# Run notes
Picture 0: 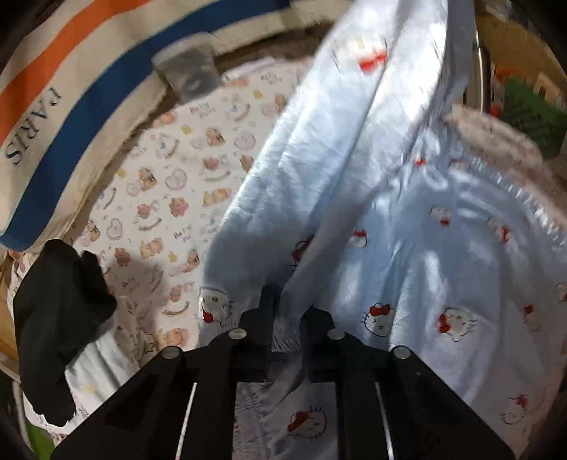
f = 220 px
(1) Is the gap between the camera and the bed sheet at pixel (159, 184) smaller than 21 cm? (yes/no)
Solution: No
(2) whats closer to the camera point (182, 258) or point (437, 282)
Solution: Point (437, 282)
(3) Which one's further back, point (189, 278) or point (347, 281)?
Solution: Point (189, 278)
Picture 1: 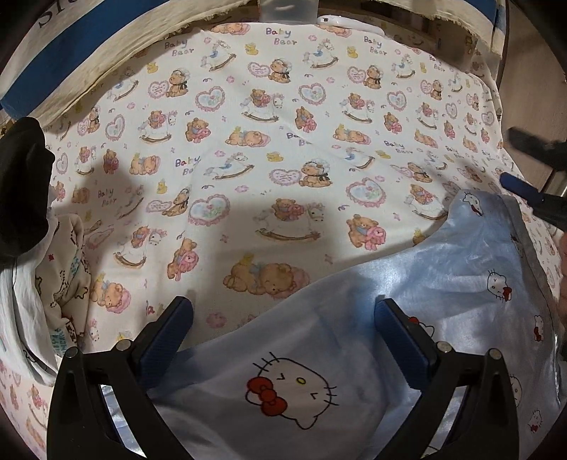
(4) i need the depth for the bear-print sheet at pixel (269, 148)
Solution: Around 21.6 cm
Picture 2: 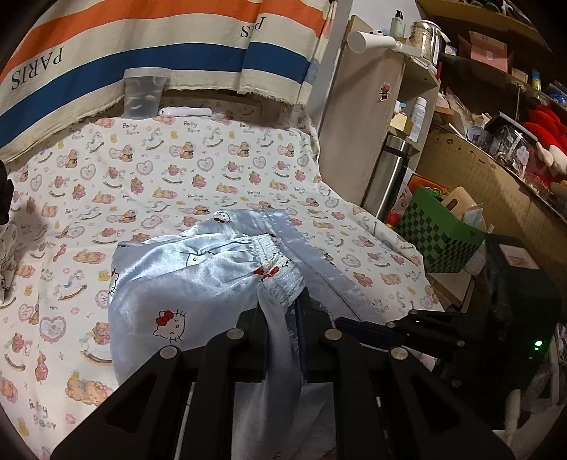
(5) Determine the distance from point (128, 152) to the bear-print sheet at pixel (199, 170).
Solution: Around 15.9 cm
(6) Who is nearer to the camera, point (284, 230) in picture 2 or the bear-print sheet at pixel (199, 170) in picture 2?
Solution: Point (284, 230) in picture 2
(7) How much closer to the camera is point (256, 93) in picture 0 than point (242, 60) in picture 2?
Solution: 6.9 cm
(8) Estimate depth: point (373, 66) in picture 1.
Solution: Around 21.1 cm
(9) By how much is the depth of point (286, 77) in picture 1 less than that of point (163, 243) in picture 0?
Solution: 7.6 cm
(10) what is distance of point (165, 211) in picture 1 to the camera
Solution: Around 17.7 cm
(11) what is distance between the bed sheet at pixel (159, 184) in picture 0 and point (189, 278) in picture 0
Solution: Around 16.4 cm
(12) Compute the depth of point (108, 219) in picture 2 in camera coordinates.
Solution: Around 25.9 cm
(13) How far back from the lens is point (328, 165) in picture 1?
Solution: Around 19.9 cm
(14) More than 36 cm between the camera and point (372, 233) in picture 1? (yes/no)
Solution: No
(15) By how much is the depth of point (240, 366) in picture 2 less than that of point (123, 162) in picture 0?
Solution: 19.2 cm
